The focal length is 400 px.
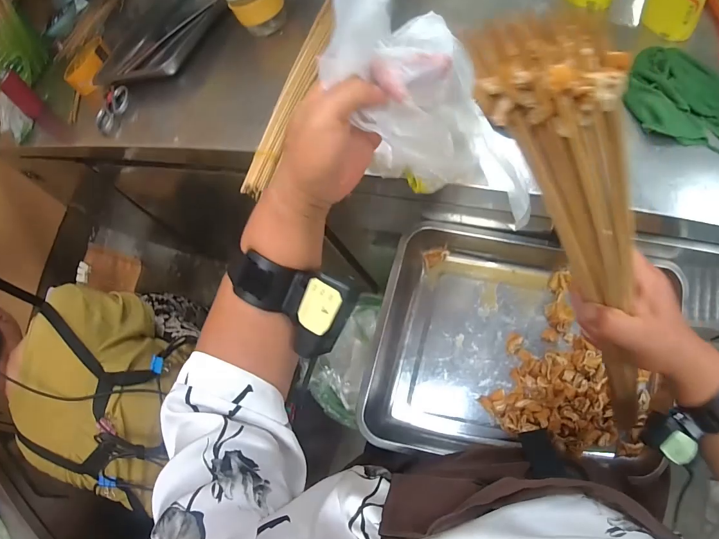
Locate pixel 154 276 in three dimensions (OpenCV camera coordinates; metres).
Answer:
(-0.835, 0.050, 1.445)

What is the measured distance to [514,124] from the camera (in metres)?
0.186

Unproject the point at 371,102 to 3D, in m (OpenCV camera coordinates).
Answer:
(0.005, -0.110, 0.246)

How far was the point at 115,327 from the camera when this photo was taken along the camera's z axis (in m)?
0.601

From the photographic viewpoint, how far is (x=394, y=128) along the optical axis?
0.262m

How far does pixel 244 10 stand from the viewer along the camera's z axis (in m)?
0.485

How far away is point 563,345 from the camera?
0.443 m

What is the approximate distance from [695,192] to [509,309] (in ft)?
0.904

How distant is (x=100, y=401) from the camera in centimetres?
48.8

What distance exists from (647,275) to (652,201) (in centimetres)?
14.5

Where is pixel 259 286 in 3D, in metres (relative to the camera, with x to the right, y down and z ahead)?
(-0.072, 0.013, 0.278)

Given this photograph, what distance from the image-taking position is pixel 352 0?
0.191m

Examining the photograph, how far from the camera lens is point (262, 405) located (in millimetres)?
288

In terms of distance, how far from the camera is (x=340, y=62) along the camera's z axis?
228 millimetres

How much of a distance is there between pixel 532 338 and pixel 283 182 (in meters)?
0.362
